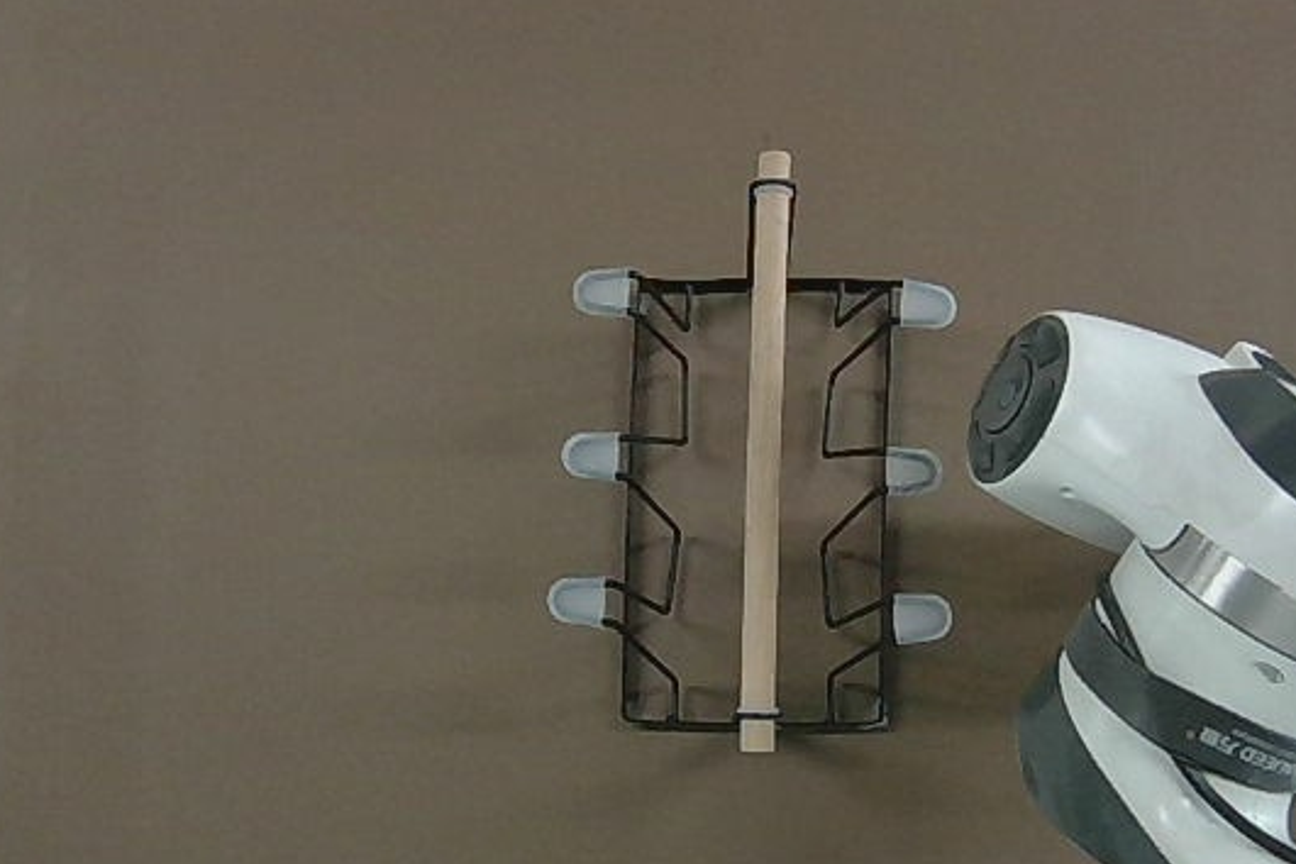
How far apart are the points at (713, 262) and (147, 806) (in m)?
0.399
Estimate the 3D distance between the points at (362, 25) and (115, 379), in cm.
22.6
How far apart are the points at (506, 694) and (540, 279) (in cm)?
21.6
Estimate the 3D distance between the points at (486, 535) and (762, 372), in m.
0.228
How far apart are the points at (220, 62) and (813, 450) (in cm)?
37.6
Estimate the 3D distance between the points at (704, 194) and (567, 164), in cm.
7.4
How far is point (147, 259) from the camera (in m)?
0.875
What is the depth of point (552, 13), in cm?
88.8
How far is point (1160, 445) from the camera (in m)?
0.590
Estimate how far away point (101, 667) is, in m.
0.847
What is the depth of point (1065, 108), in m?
0.879
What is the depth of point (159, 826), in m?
0.842
